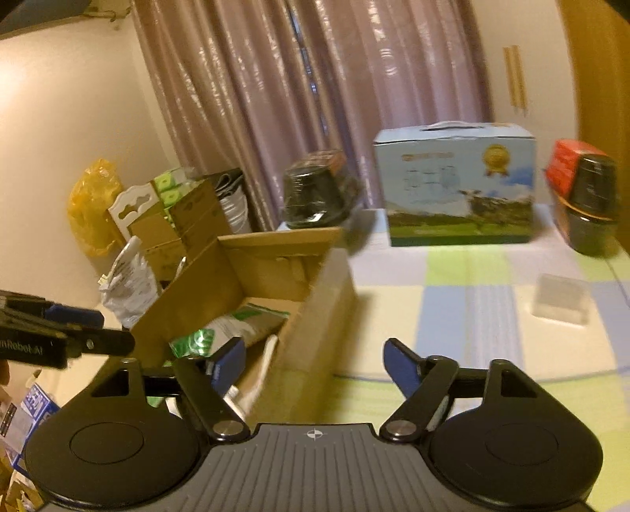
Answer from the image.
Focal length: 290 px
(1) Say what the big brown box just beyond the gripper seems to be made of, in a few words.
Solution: Cardboard
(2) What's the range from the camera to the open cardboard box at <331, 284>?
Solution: ~334 millimeters
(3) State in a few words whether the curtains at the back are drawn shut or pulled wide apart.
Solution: Drawn shut
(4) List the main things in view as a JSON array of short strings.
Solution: ["brown box", "green and white packet", "blue and green carton with a handle", "dark containers with red tops", "clear plastic item", "checked tablecloth", "curtains", "yellow plastic bag", "white chair", "black gripper"]
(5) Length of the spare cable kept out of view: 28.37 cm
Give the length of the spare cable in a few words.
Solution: 28.37 cm
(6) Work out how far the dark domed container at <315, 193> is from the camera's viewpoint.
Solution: ~475 millimeters
